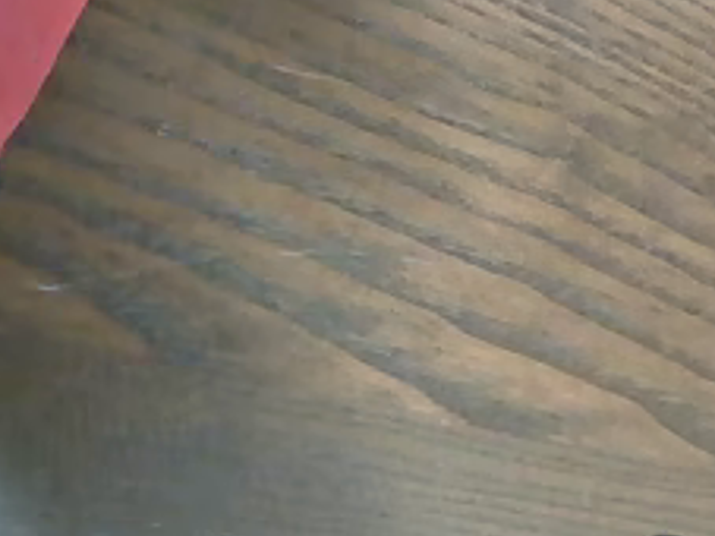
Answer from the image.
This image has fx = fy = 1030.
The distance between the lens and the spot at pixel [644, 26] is 27.4 centimetres.
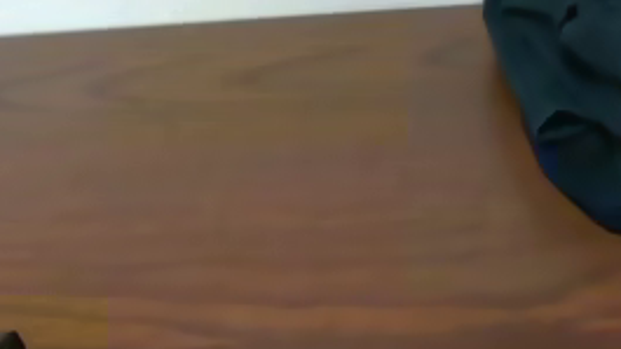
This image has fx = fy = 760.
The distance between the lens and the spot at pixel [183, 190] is 44.0 centimetres.
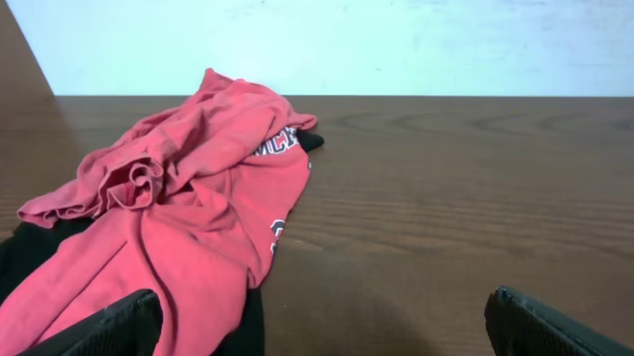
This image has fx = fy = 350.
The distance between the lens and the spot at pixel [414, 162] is 41.6 centimetres.
